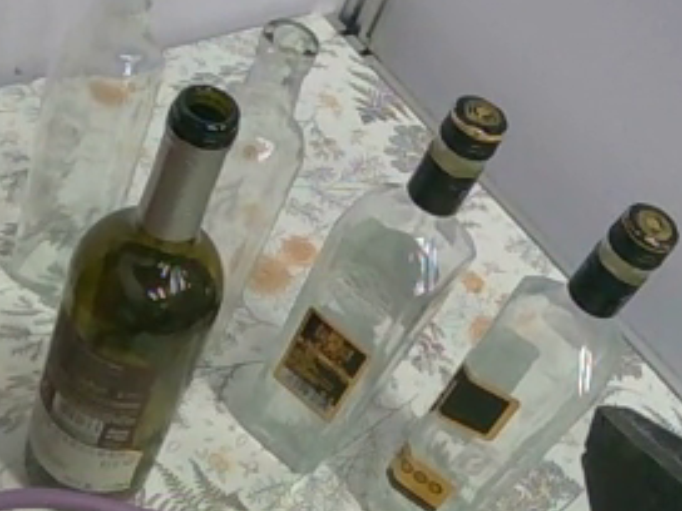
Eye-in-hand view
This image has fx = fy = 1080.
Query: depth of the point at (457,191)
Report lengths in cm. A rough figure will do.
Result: It's roughly 53 cm from the lens.
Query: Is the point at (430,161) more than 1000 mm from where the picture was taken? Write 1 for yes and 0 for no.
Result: 0
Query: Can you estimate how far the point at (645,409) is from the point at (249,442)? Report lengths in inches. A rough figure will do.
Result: Around 13 in.
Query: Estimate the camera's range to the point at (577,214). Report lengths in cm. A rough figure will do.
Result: About 95 cm.
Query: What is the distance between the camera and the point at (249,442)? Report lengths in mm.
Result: 687 mm or so.
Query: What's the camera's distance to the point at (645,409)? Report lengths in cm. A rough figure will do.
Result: About 82 cm from the camera.
